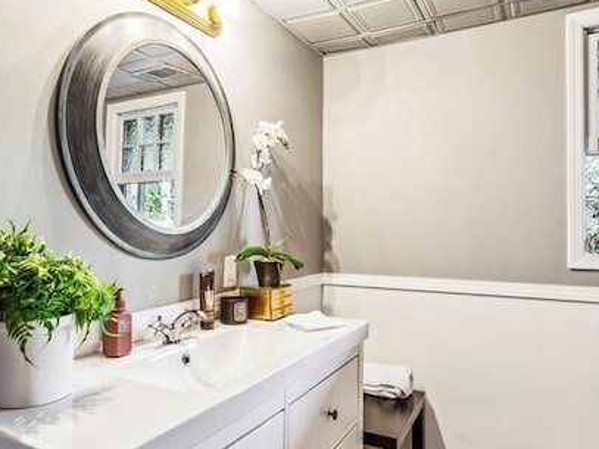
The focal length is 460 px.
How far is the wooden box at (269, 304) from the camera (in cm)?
178.3
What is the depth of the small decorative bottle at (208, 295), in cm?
160.4
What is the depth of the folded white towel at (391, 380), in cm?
213.8
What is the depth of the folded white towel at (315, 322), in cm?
164.4
